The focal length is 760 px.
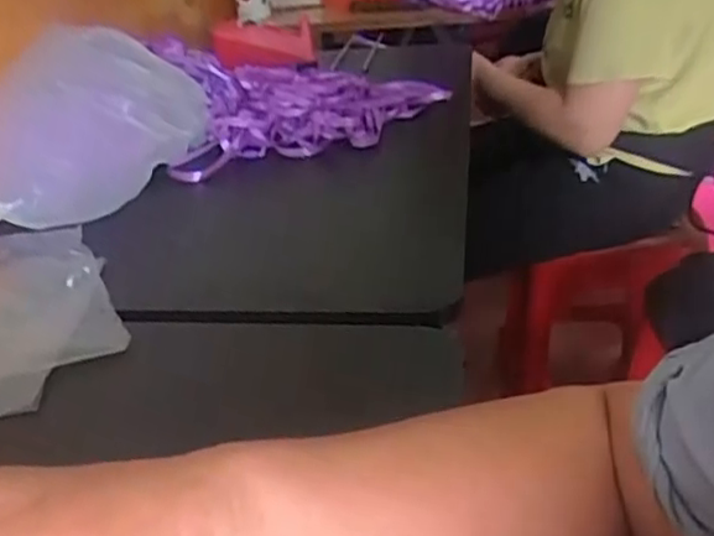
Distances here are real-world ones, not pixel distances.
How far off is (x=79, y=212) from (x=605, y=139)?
0.764m

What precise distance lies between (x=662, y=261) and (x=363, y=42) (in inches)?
24.06

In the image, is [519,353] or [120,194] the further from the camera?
[519,353]

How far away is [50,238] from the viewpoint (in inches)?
25.39

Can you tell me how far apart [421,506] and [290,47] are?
93.3 cm

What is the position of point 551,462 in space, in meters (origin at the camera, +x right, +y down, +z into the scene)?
(0.081, 0.081, 0.313)

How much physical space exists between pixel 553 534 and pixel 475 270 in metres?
1.119

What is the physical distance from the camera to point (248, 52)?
112.8 centimetres

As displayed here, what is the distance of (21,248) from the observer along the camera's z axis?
0.629m

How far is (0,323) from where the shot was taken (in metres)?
0.545

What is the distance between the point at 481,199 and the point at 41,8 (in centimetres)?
72.9

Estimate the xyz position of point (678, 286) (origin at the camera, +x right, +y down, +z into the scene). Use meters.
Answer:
(0.438, 0.026, 1.041)

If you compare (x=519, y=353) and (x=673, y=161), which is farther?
(x=519, y=353)

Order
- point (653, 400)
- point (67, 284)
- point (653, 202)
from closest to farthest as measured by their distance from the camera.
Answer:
point (653, 400)
point (67, 284)
point (653, 202)

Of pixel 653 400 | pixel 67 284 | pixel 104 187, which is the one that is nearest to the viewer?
pixel 653 400

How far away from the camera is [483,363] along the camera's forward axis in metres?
1.770

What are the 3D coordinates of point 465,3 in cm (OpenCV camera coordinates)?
(22.1, -53.7, 157.5)

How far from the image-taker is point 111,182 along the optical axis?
749mm

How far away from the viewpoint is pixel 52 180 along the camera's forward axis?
28.78 inches

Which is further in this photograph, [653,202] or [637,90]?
[653,202]

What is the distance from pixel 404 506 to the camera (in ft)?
0.912

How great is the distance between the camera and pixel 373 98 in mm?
913

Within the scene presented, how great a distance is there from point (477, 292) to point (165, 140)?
0.976m
